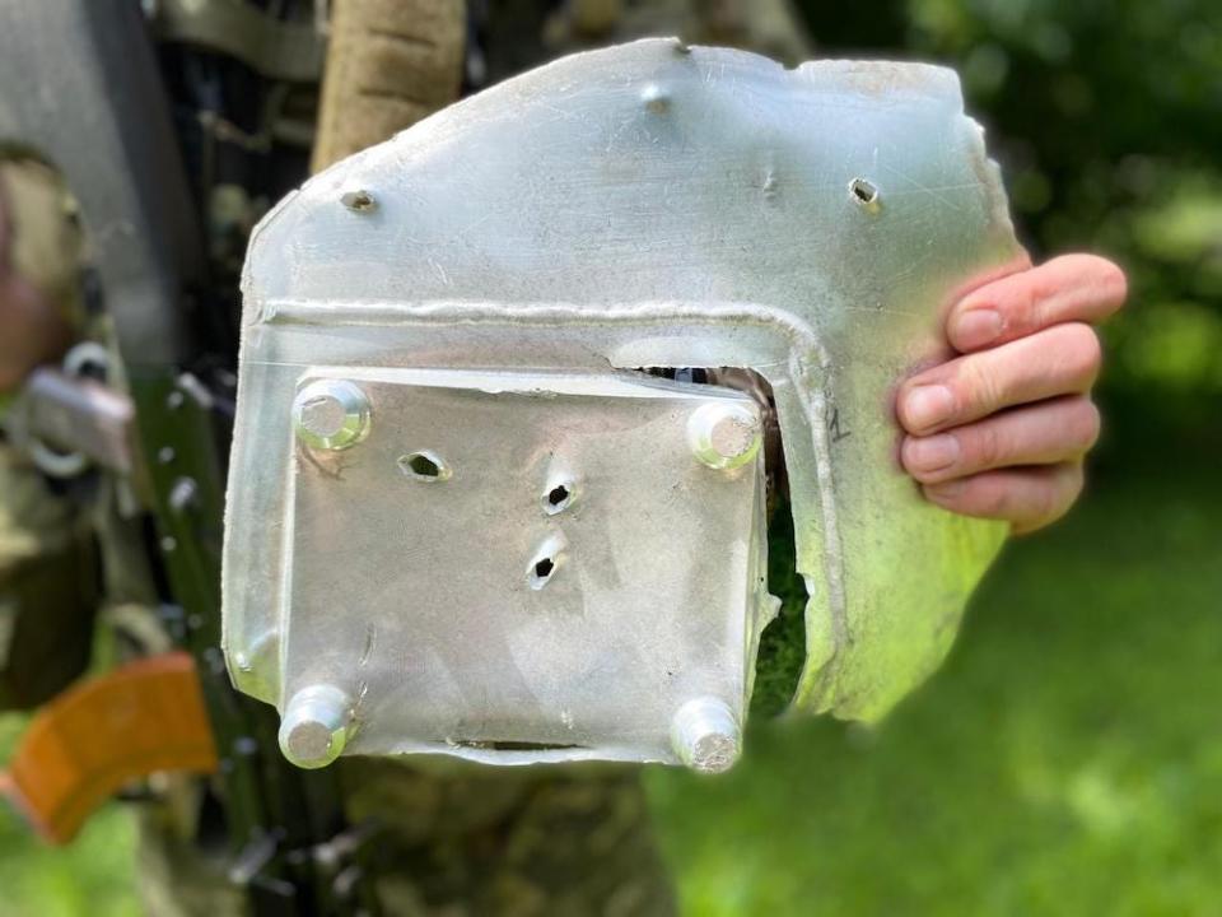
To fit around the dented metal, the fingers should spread twenty-one centimetres.
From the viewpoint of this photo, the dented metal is fifty-seven centimetres away.
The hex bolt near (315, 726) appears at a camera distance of fifty-six centimetres.
